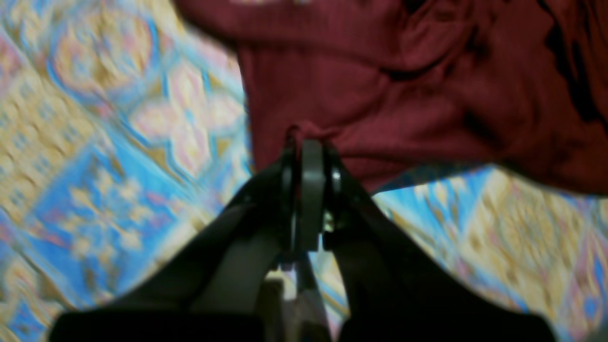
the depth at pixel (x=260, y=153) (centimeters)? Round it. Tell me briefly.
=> Estimated at 19 cm.
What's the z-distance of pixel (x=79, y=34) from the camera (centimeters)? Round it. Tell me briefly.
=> 21 cm or so.
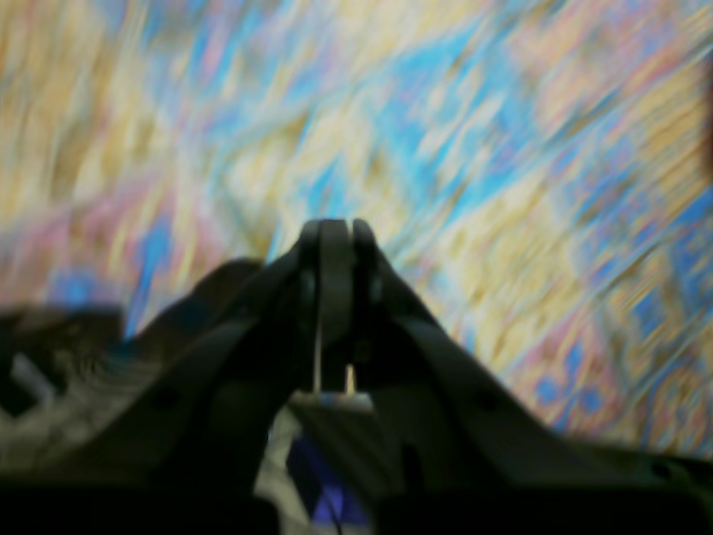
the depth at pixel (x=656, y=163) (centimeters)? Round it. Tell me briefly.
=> Estimated at 29 cm.
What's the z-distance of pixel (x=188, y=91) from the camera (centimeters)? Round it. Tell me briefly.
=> 15 cm or so.
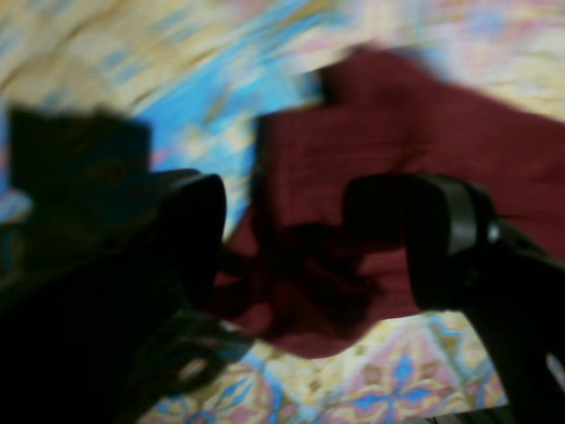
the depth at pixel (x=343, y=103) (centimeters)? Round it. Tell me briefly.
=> Estimated at 14 cm.
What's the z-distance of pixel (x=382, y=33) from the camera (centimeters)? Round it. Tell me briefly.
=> 15 cm or so.
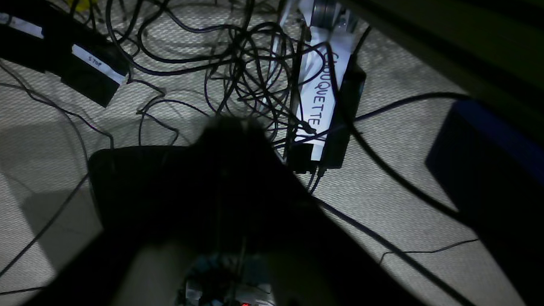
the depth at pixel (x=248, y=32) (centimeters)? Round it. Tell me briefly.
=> Estimated at 59 cm.
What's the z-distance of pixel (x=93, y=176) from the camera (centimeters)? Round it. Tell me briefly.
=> 70 cm or so.
